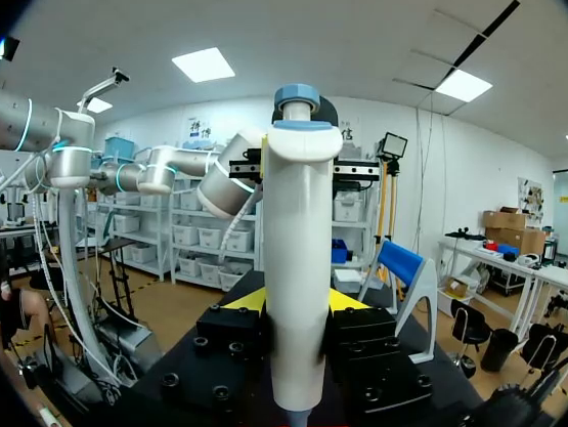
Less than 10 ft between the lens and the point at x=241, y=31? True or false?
True
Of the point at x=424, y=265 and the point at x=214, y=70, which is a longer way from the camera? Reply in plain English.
The point at x=214, y=70 sits farther back.
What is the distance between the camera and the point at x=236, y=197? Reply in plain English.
About 1.2 ft from the camera.
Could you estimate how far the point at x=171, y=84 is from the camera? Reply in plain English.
7.5 ft, roughly.
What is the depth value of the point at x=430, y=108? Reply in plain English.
Depth: 7.6 ft.
